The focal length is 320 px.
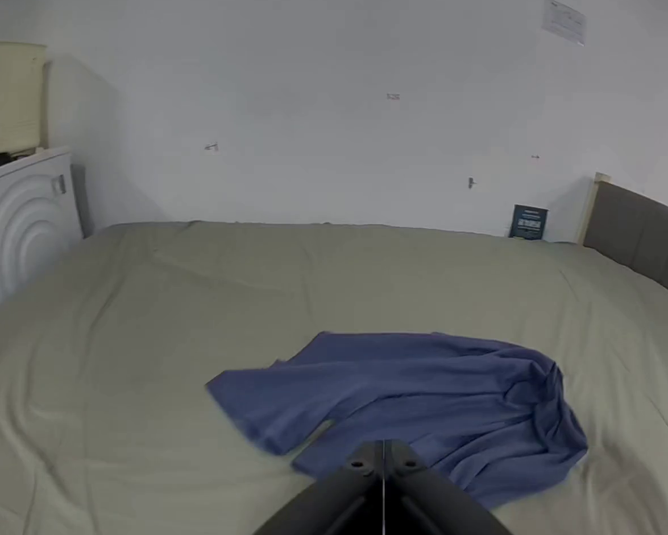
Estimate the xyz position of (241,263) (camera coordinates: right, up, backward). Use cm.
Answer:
(-22.6, 1.2, -77.1)

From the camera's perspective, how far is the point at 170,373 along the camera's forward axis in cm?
42.0

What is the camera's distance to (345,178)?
3.796ft

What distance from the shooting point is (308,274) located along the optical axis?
2.368ft

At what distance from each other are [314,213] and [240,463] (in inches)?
39.73

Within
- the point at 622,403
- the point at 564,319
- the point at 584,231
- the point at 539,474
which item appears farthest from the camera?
the point at 584,231

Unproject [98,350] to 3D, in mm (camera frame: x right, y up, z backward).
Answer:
(-409, -126, -452)

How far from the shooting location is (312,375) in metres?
0.415

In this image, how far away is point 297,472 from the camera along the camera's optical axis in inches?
11.45

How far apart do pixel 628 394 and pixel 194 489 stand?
632 millimetres

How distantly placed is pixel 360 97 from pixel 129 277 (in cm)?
90.5

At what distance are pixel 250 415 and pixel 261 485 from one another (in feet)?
0.320

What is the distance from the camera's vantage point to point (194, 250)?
851 millimetres

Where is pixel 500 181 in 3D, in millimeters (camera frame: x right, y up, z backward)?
(613, 339, -1088)

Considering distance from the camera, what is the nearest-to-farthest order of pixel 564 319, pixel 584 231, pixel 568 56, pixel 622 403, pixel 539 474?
1. pixel 539 474
2. pixel 622 403
3. pixel 564 319
4. pixel 568 56
5. pixel 584 231

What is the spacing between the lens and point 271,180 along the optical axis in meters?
1.188

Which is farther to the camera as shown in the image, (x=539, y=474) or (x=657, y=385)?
(x=657, y=385)

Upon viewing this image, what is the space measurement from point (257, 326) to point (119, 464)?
1.008 feet

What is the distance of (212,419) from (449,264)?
661 mm

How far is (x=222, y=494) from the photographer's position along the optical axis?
0.859ft

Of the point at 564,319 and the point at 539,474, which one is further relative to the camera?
the point at 564,319

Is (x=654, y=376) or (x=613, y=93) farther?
(x=613, y=93)

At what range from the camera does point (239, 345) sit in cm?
48.3
